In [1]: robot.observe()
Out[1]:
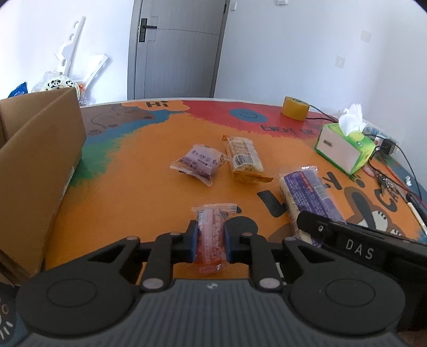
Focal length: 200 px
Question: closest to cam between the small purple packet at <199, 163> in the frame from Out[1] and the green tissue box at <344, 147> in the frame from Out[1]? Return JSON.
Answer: {"answer": "small purple packet"}

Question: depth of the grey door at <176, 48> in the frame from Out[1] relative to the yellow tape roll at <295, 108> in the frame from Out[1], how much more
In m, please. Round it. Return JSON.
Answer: {"answer_m": 1.01}

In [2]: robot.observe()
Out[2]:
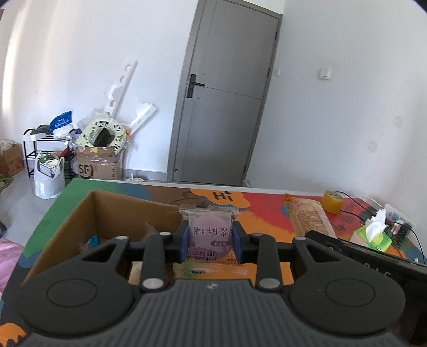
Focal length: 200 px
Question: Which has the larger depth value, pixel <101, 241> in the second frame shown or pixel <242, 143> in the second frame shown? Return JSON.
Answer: {"answer": "pixel <242, 143> in the second frame shown"}

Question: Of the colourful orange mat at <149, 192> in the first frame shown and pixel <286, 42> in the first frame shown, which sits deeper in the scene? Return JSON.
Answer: {"answer": "pixel <286, 42> in the first frame shown"}

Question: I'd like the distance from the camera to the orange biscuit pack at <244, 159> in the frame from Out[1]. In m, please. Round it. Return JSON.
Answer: {"answer_m": 0.24}

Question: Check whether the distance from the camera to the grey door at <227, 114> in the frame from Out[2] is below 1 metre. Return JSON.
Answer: {"answer": false}

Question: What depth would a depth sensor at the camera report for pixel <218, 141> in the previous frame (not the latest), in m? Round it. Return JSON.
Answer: {"answer_m": 0.32}

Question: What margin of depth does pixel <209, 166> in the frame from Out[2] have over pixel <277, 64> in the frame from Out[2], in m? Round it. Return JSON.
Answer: {"answer_m": 0.47}

